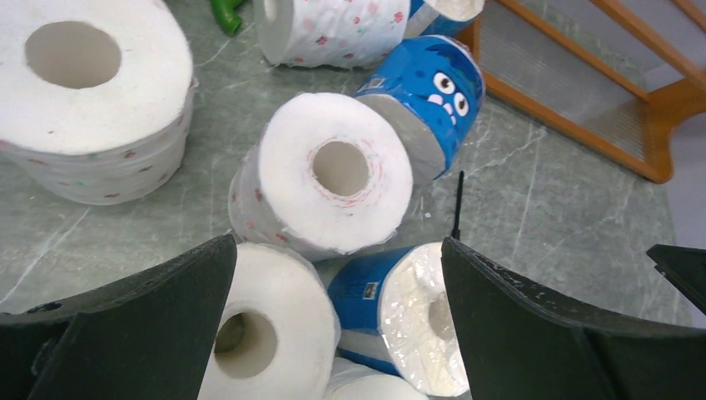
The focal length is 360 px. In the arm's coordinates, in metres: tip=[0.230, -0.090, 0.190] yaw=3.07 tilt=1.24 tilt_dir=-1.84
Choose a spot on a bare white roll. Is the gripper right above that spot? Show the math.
Bare white roll: pixel (315, 32)
Going straight down, the gripper lands at: (279, 264)
Error right in the picture ≈ 0.023 m
Error up in the picture ≈ 0.195 m
Picture right, in the arm's axes = (cos(yaw), sin(yaw)) = (cos(3.07), sin(3.07)) = (-0.997, 0.072)
Picture up, in the arm's axes = (-sin(yaw), cos(yaw)) = (-0.072, -0.997)
Move = error right * picture right + error up * picture up = 0.023 * (-0.997, 0.072) + 0.195 * (-0.072, -0.997) = (-0.037, -0.193) m
Target = tip + move = (0.230, -0.090) + (-0.037, -0.193) = (0.193, -0.283) m
Length of the move = sqrt((-0.037)^2 + (-0.193)^2) = 0.197 m
Lined up (within 0.02 m)? 0.197 >= 0.02, so no
